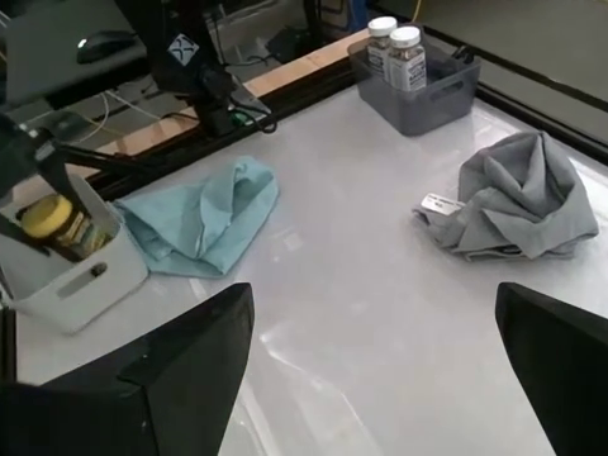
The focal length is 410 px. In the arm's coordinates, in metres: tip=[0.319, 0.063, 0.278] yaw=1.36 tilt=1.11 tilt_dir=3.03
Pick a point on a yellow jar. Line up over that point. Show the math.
Yellow jar: pixel (48, 218)
Where the gripper would land: below the picture
Gap right in the picture ≈ -0.341 m
Gap up in the picture ≈ 0.226 m
Picture right, in the arm's axes = (cos(yaw), sin(yaw)) = (cos(1.36), sin(1.36)) = (0.209, 0.978)
Picture up, in the arm's axes = (-sin(yaw), cos(yaw)) = (-0.978, 0.209)
Move = gap right × picture right + gap up × picture up = -0.341 × (0.209, 0.978) + 0.226 × (-0.978, 0.209) = (-0.292, -0.286) m
Target = tip + move = (0.319, 0.063) + (-0.292, -0.286) = (0.027, -0.223) m
Distance to move = √((-0.292)² + (-0.286)²) = 0.409 m
Lined up before the move (within 0.02 m)? 0.409 ≥ 0.02, so no
